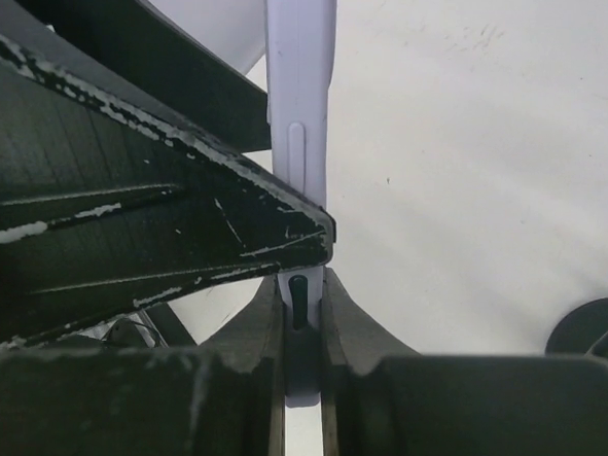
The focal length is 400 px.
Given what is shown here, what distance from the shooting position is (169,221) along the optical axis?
0.08 meters

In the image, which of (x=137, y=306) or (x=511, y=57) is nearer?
(x=137, y=306)

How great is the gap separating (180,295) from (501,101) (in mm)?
414

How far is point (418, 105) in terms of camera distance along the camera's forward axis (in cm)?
44.4

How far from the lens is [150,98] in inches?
3.01

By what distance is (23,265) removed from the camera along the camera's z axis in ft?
0.27

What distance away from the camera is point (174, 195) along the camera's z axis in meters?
0.08

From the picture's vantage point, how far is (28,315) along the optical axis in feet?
0.27

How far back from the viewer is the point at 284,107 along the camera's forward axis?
3.26 inches

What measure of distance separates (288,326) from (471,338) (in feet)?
0.90

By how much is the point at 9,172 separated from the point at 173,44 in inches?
3.46

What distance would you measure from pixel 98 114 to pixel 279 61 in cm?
3.5

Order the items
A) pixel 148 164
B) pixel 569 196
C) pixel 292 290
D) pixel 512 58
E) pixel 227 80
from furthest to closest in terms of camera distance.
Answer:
pixel 512 58, pixel 569 196, pixel 227 80, pixel 292 290, pixel 148 164

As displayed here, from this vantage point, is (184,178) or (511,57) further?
(511,57)

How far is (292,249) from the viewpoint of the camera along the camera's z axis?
92 millimetres

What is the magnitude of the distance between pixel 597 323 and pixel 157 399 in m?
0.35

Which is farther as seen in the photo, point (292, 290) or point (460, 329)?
point (460, 329)

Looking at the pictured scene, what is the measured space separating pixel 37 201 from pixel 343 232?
360 millimetres

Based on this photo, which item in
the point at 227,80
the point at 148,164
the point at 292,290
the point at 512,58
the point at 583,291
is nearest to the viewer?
the point at 148,164

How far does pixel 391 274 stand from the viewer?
38.5 centimetres

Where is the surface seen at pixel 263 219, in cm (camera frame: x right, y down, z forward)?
(-0.9, -0.2, 8.6)

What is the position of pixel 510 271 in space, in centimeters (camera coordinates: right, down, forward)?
(17.8, 3.7, 34.2)

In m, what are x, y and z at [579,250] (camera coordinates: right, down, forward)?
(0.228, 0.019, 0.326)
